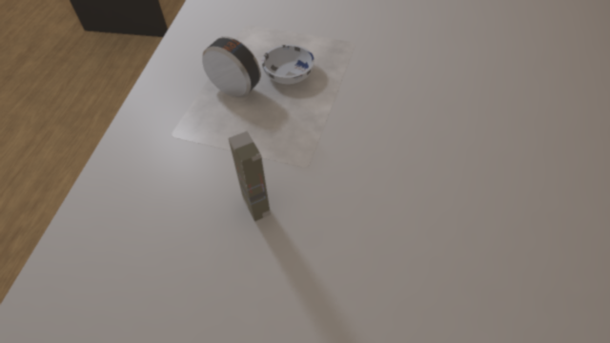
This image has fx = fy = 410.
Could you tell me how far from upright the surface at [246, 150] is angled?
90 degrees
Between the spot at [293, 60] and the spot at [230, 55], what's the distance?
13.9 cm
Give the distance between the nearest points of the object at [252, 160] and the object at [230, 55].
15.9 cm
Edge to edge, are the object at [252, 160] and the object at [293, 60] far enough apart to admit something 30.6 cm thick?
no
